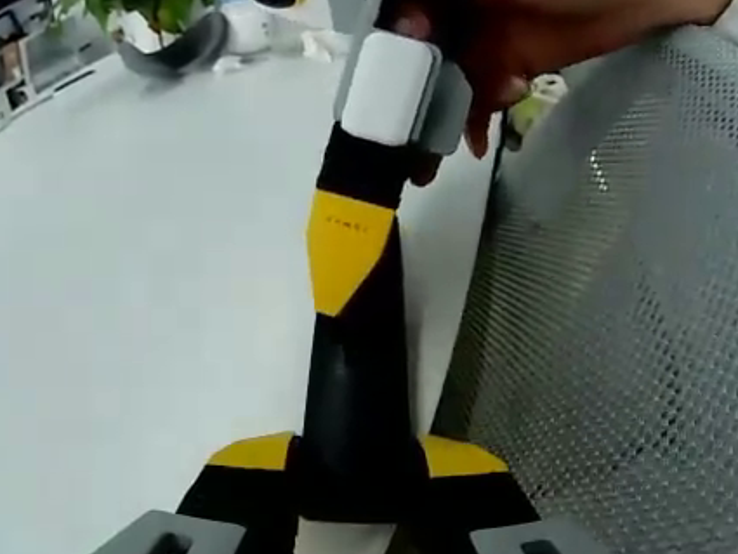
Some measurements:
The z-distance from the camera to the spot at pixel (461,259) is 7 in.
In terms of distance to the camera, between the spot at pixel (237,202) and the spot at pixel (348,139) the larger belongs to the spot at pixel (237,202).
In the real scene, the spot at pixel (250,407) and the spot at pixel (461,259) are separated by 5 in, point to point.
